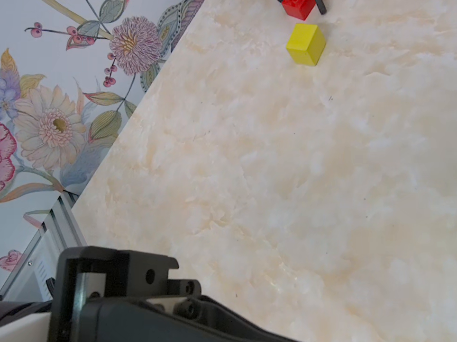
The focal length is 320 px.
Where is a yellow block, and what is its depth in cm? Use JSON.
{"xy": [306, 43], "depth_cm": 34.7}
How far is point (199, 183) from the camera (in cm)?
42.0
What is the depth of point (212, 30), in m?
0.487
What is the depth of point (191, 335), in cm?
10.2
